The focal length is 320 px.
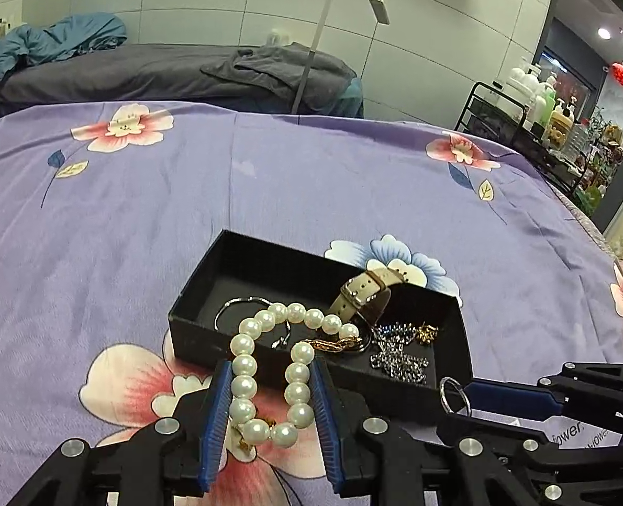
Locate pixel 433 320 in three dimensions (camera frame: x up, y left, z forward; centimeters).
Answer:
(-5.4, -10.4, 25.2)

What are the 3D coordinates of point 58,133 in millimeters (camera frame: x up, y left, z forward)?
(197, 374, 352)

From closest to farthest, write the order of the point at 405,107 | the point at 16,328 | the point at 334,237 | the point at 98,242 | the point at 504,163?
the point at 16,328 → the point at 98,242 → the point at 334,237 → the point at 504,163 → the point at 405,107

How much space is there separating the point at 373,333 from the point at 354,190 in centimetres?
22.2

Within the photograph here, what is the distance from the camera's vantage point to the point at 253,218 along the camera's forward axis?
32.1 cm

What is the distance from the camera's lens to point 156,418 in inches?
5.94

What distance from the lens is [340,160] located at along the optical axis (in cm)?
46.5

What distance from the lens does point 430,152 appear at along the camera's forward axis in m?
0.568

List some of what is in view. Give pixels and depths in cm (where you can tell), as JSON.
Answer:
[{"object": "black box", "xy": [195, 336], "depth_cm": 17.1}, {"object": "pearl bracelet", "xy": [245, 365]}]

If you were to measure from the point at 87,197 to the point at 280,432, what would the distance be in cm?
31.4

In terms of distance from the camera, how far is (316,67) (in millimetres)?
809

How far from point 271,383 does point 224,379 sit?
0.092 metres

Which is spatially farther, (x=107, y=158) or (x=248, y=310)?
(x=107, y=158)

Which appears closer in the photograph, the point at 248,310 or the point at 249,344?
the point at 249,344

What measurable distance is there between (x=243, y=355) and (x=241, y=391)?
0.59 inches

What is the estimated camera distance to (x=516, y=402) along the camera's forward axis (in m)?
0.130

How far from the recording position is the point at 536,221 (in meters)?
0.421

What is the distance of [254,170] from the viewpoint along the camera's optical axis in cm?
39.5
